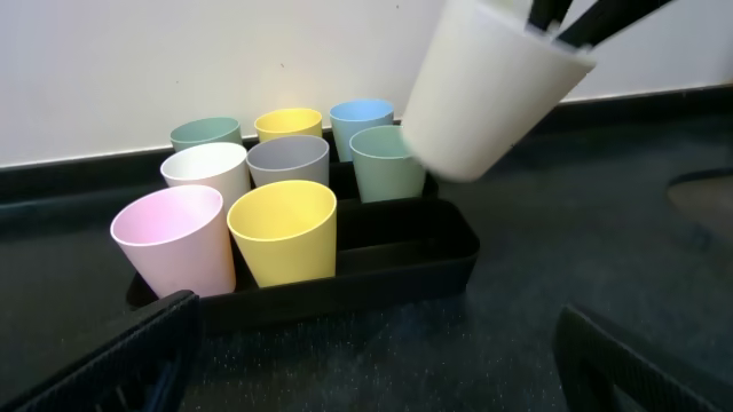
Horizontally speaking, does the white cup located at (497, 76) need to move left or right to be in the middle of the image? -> Left
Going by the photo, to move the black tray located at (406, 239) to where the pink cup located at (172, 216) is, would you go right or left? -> Left
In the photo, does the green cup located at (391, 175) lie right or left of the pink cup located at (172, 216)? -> Right
